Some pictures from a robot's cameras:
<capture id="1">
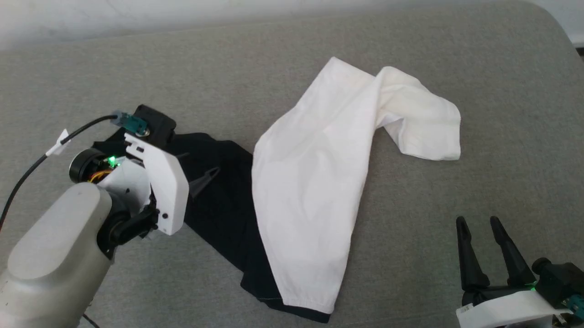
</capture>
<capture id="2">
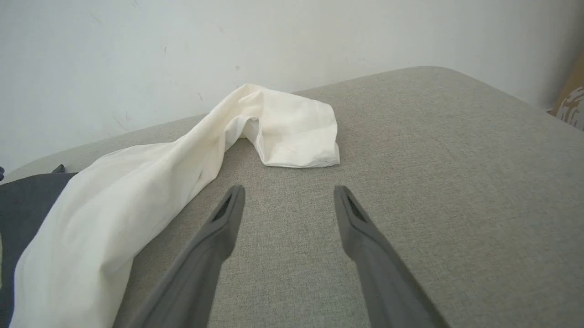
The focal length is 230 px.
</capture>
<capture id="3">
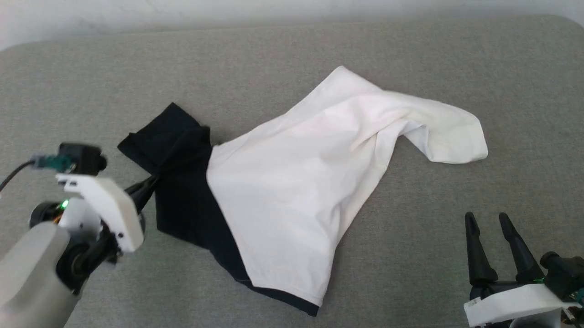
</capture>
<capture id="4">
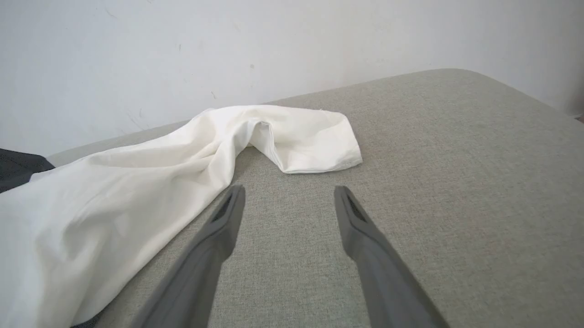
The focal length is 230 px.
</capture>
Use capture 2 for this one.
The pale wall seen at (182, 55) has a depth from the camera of 53.4 centimeters.
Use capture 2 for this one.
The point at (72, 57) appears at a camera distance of 52.4 centimeters.
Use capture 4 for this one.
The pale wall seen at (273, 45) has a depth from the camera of 51.6 centimeters.
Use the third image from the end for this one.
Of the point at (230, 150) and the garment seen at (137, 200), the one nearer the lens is the garment seen at (137, 200).
